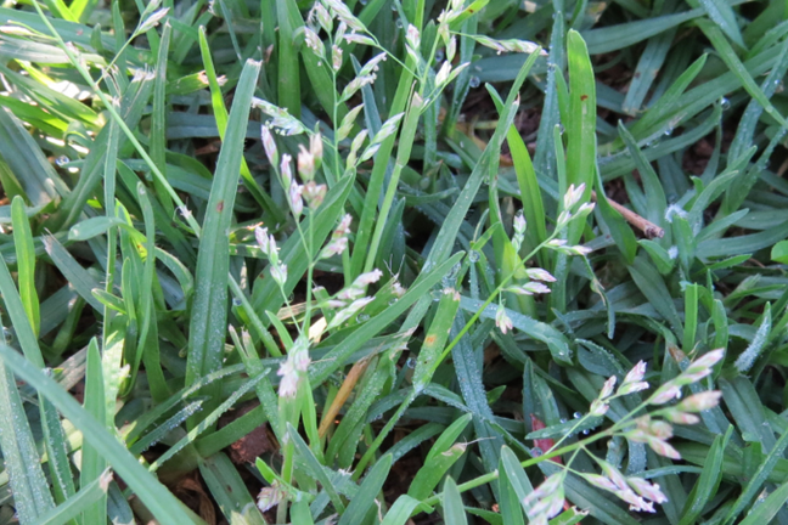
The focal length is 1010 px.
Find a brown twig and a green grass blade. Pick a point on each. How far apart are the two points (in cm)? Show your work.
Brown twig: pixel (635, 219), depth ≈ 16.2 cm
Green grass blade: pixel (218, 243), depth ≈ 13.7 cm
Offset across the image ≈ 6.3 cm
Depth offset = 16.2 - 13.7 = 2.5 cm
Distance = sqrt(offset across the image^2 + depth offset^2) = sqrt(6.3^2 + 2.5^2) = 6.8 cm
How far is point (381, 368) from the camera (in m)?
0.14
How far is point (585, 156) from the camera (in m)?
0.15
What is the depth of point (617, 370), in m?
0.15
